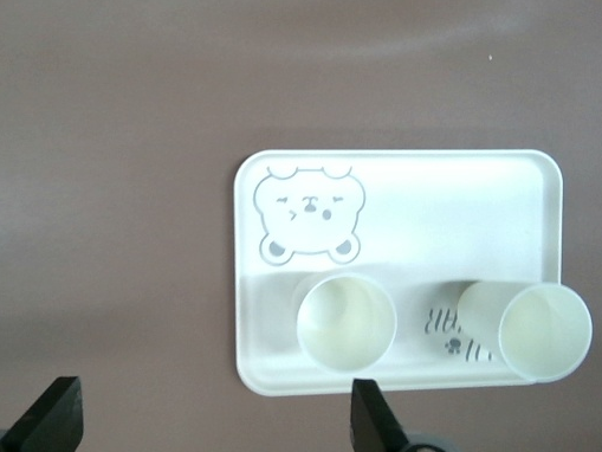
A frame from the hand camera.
The gripper must shift which way to line up with the tray at x=428, y=221, left or right?
a: right
b: left

a

Is the gripper more to the left than the cup at x=533, y=325 is?
a: No
b: Yes

b

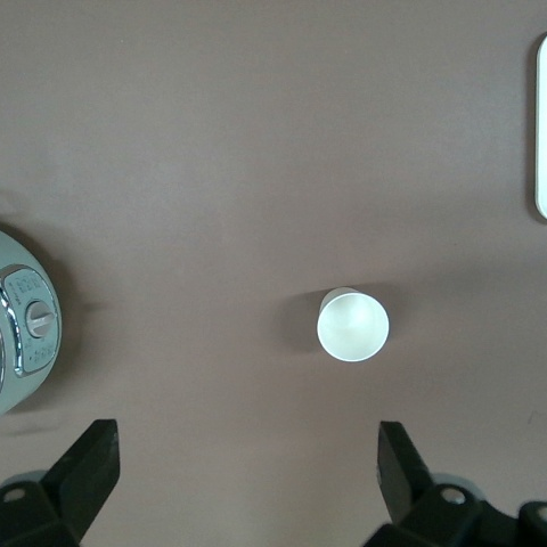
The gripper must shift which way to line up with the cup at x=352, y=318, left or right?
a: right
b: left

a

